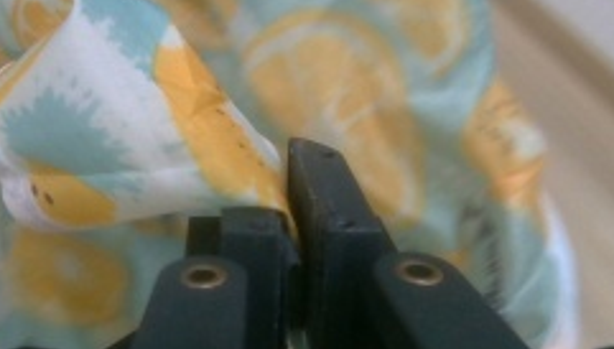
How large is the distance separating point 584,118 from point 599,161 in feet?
0.092

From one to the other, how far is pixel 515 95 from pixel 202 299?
304 millimetres

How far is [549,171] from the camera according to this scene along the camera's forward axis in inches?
12.31

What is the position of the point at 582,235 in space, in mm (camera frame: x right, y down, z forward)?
(134, 30, 298)

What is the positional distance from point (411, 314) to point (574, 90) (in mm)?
320

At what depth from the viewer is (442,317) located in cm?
6.4

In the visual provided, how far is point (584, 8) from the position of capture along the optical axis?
29.3 cm

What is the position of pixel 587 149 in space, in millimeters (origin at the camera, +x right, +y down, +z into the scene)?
(150, -14, 324)

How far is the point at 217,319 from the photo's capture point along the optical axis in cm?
6.1

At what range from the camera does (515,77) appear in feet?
1.116

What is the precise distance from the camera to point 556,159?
1.040 feet

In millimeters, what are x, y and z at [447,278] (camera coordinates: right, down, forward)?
(17, 13, 72)

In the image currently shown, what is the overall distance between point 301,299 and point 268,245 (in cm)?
1.2

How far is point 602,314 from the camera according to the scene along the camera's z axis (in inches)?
10.99

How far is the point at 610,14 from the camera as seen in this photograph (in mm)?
284

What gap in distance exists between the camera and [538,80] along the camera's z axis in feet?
1.121
